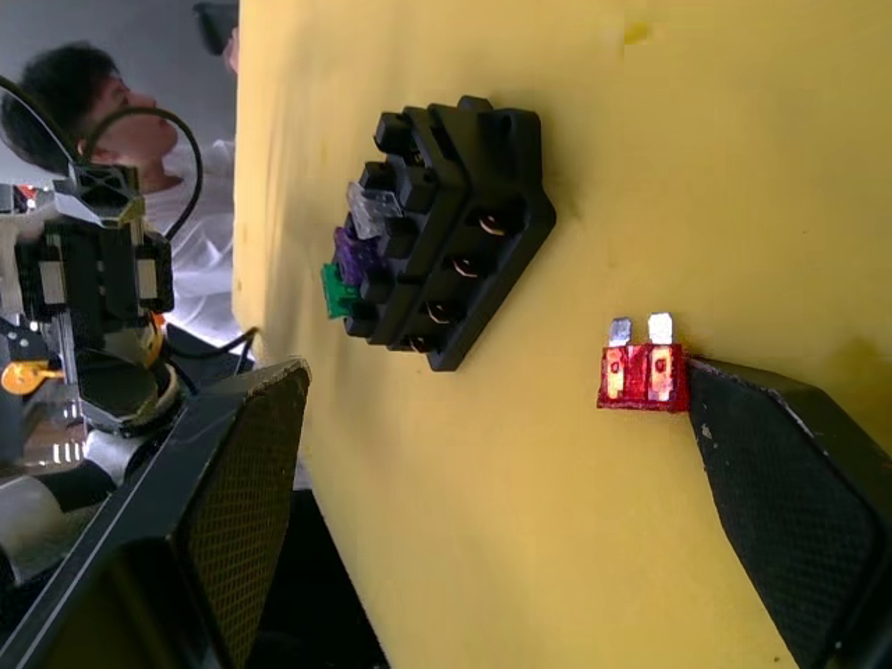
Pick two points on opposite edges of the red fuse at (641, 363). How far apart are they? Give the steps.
Physical span ~ 1.7 cm
Endpoints: (602, 363), (685, 363)
Span in the image = 685 - 602 = 83 px
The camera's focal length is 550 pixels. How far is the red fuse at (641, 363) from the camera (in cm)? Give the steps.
Distance = focal length * physical span / span in the image = 550 * 1.7 / 83 = 11.3 cm
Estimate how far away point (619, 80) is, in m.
0.113
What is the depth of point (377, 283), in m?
0.148
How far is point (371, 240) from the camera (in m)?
0.153
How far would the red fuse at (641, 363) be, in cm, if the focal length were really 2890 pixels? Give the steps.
Distance = focal length * physical span / span in the image = 2890 * 1.7 / 83 = 59.2 cm
